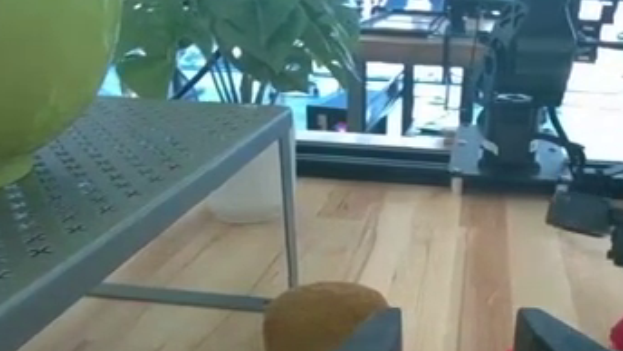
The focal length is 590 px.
Compare the surface at (245,223) with the surface at (602,33): which one is closer to the camera?

the surface at (245,223)

Which of these two is further from the camera: the surface at (317,33), the surface at (564,142)?

the surface at (564,142)

what is distance between the surface at (564,142) and the surface at (602,33)

194.3 centimeters

Which has the larger distance to the camera, the surface at (417,113) or the surface at (401,187)?

the surface at (417,113)

Can you tell how far the surface at (620,339) is from the camera?

32.9 centimeters

How far is the surface at (401,187) to the surface at (417,113)?

271.4 centimeters

